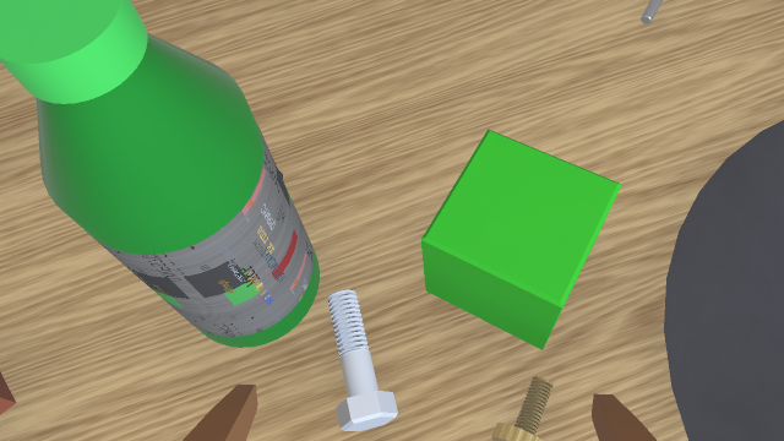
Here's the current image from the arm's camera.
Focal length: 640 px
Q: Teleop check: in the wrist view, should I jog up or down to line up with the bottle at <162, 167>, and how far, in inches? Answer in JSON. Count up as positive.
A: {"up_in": 2.3}
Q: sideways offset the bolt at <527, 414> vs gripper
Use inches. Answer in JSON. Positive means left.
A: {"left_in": -1.5}
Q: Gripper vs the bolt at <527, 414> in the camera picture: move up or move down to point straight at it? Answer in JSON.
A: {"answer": "down"}
